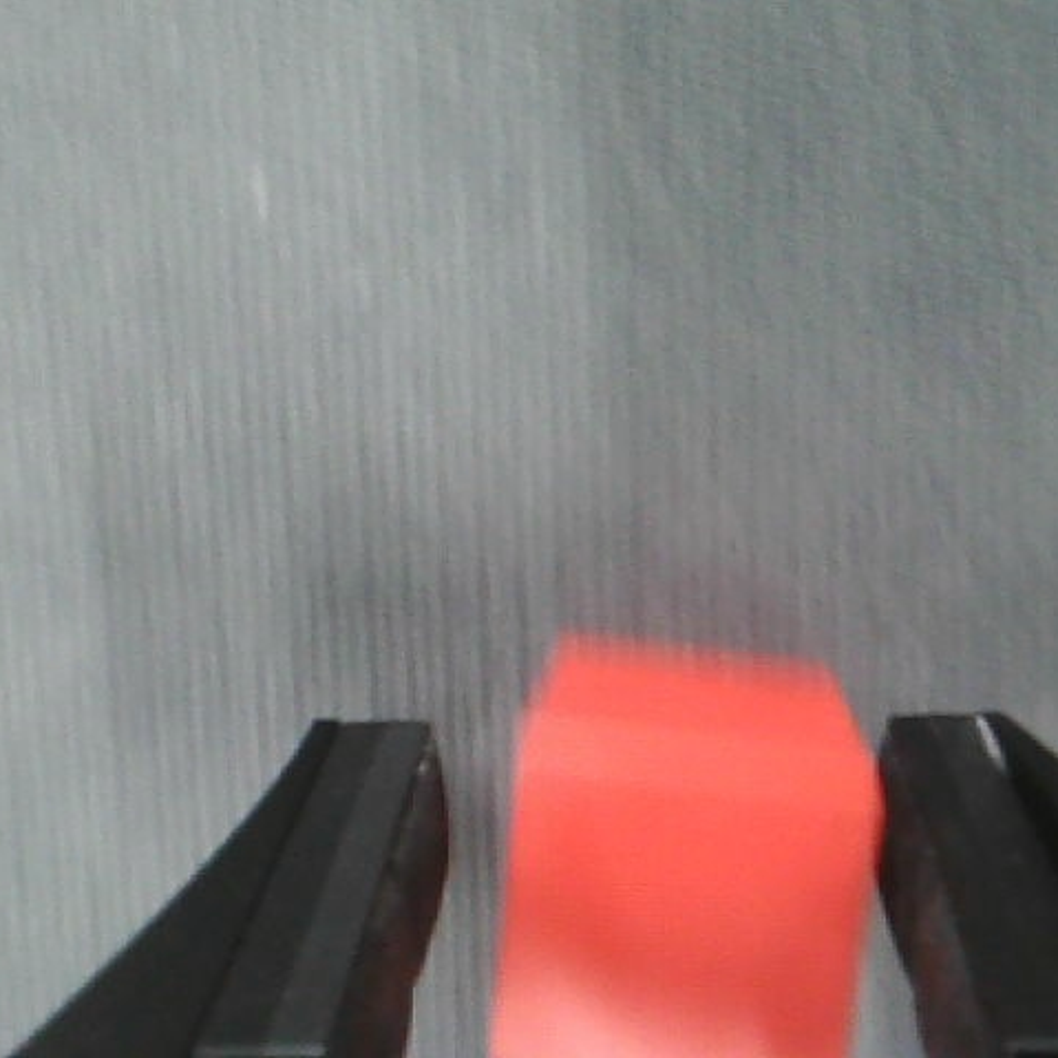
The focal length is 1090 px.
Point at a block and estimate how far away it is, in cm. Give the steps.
Pixel: (685, 847)
Endpoints: (510, 845), (868, 879)
Size in the image = sqrt((868 - 510)^2 + (879 - 845)^2) = 360 px
True size: about 3.3 cm
Distance = focal length * true size / size in the image = 1090 * 3.3 / 360 = 10.0 cm
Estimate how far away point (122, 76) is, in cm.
12.6
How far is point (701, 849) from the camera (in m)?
0.10
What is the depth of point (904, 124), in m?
0.12
